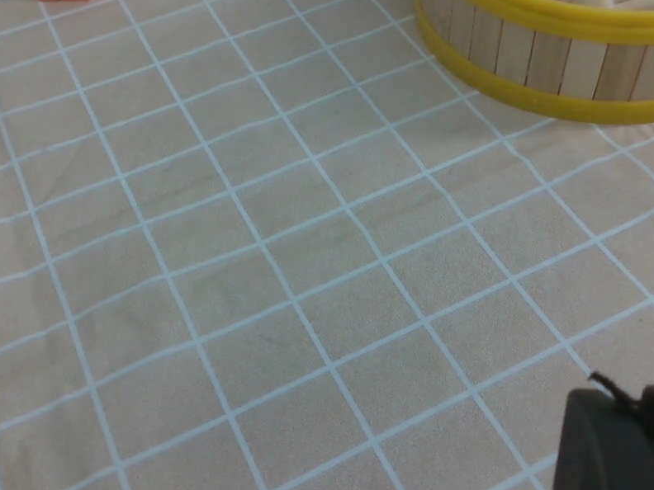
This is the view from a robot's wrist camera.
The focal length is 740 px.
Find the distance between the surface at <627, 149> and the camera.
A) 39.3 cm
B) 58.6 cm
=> A)
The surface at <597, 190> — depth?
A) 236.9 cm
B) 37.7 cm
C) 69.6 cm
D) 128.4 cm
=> B)
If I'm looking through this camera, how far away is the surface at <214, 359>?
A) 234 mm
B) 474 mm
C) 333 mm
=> C)
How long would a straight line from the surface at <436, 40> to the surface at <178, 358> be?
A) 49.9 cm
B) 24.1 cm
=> B)
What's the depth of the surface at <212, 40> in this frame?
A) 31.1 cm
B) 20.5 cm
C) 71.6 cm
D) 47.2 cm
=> D)
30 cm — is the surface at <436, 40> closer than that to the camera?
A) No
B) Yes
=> A)
